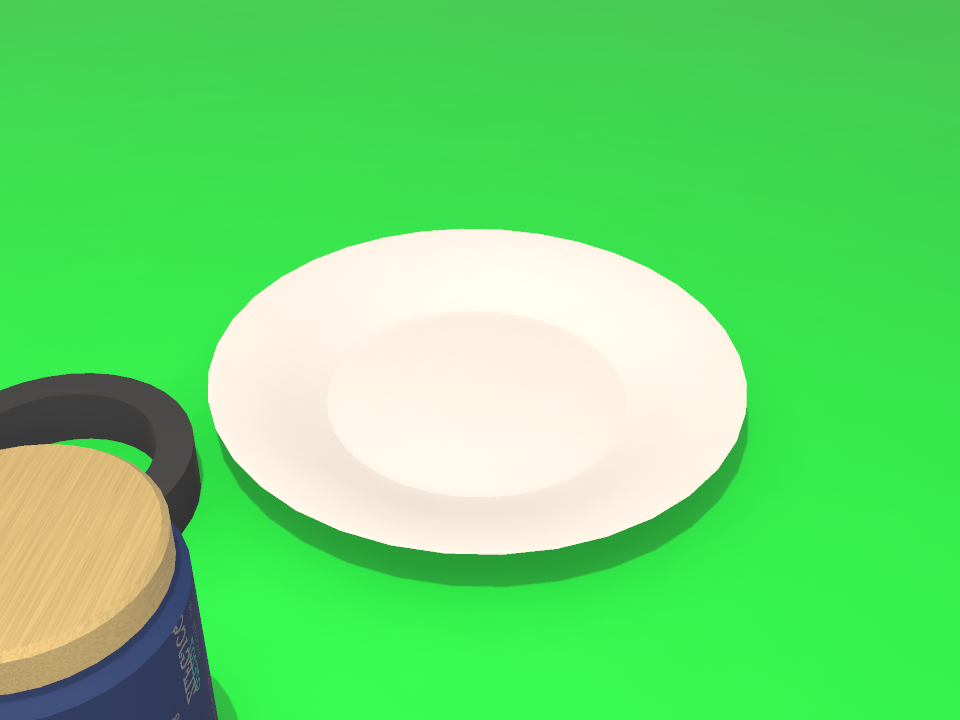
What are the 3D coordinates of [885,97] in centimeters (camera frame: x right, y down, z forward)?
(27.0, -17.5, 81.5)

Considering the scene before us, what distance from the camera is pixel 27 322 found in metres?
0.588

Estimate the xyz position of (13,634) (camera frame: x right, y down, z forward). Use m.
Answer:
(-0.111, 0.065, 0.291)

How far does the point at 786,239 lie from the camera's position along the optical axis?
2.176ft

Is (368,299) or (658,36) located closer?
(368,299)

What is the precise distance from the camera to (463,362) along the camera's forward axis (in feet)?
1.841

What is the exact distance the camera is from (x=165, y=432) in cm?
48.6

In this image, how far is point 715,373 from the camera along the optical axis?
1.752 feet

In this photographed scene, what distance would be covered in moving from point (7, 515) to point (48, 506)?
0.034 ft

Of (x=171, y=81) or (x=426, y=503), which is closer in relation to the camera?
(x=426, y=503)

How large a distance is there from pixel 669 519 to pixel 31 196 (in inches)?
16.28

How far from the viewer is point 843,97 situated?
0.814 m

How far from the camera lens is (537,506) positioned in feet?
1.567

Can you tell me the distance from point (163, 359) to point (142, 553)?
0.265 m

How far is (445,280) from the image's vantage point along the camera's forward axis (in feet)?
1.983

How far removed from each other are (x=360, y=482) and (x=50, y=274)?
236 millimetres

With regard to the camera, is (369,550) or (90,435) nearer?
(369,550)
